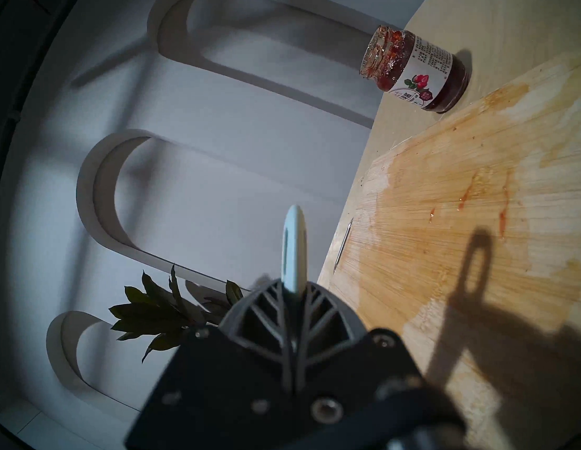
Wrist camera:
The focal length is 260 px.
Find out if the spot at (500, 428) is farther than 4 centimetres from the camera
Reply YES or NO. YES
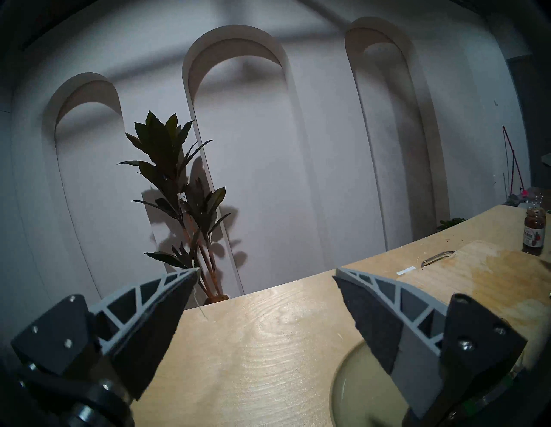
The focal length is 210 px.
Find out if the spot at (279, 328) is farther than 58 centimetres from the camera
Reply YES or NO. NO
